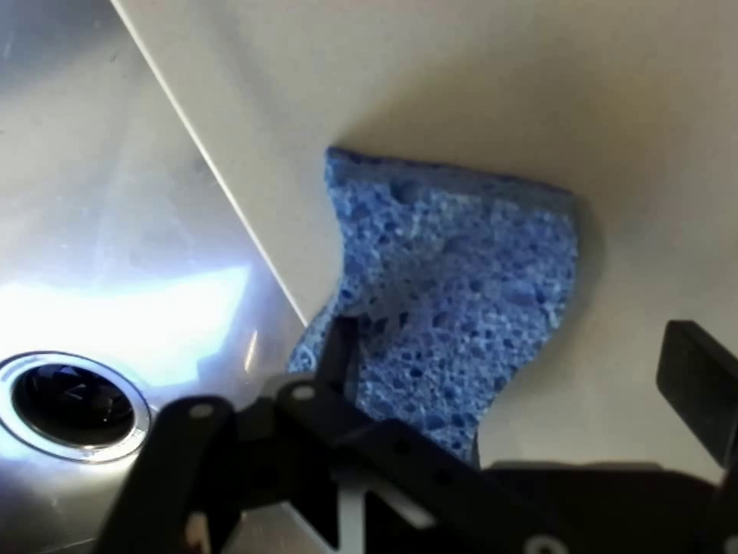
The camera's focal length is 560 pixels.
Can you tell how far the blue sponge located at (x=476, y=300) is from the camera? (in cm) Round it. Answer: 16 cm
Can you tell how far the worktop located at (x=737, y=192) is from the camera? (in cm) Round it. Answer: 15 cm
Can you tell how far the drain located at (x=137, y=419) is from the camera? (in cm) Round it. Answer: 45 cm
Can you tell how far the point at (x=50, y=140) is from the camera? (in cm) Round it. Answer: 32 cm
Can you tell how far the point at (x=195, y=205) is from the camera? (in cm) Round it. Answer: 35 cm
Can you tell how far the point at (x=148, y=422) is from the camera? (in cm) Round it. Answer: 45 cm
